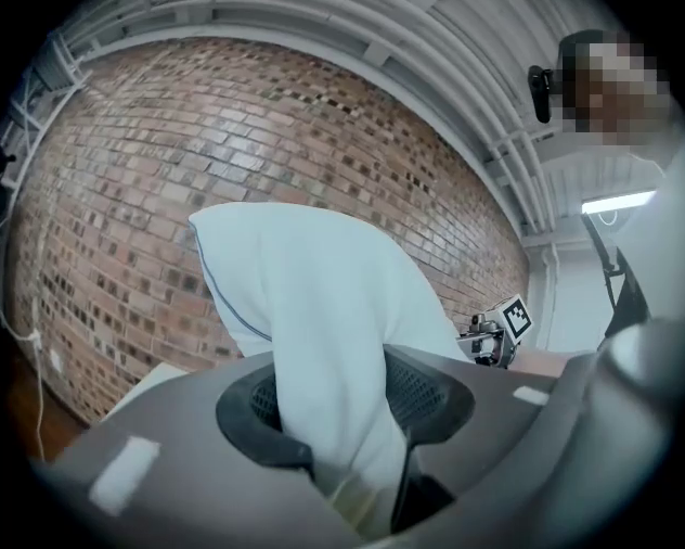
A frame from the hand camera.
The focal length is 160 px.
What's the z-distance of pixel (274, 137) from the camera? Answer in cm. 45.9 centimeters
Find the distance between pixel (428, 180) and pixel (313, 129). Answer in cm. 63.5 centimeters
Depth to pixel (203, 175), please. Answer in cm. 37.8 centimeters
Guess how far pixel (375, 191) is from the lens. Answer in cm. 61.8 centimeters
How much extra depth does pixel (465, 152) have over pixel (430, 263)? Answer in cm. 22.6 centimeters
